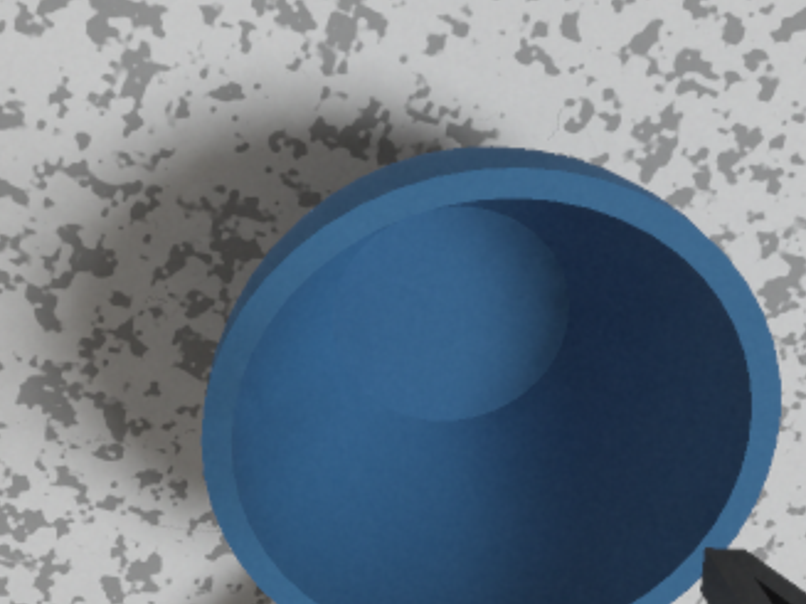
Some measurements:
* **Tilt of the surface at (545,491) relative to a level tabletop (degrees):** 62
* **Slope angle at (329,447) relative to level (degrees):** 58
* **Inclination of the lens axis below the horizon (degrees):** 64
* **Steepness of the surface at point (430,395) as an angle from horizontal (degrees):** 0
